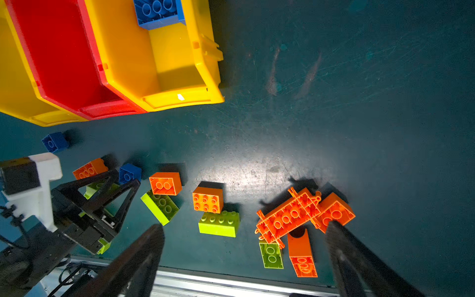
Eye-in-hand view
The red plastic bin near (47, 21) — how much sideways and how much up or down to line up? 10.3 inches to the left and 4.6 inches up
